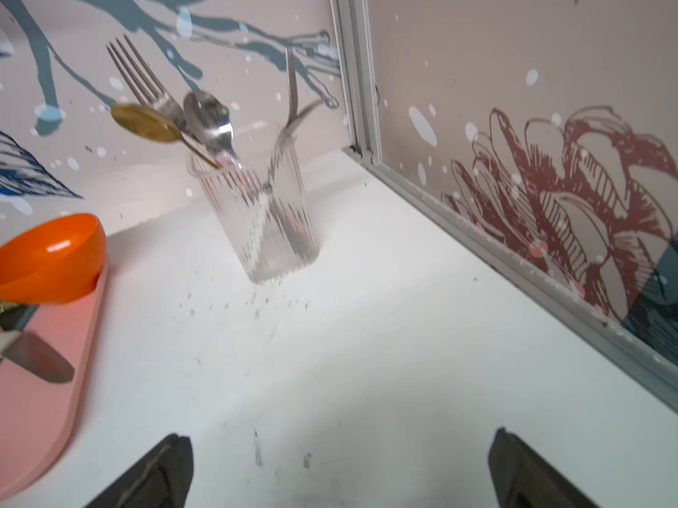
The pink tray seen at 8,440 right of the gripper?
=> No
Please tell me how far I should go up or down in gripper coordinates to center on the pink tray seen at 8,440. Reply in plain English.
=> The up/down move of the end effector in its own frame that lines it up with the pink tray seen at 8,440 is 11.8 centimetres down.
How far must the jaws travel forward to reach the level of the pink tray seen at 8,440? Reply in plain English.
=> The gripper's remaining advance to be level with the pink tray seen at 8,440 is 8.7 centimetres.
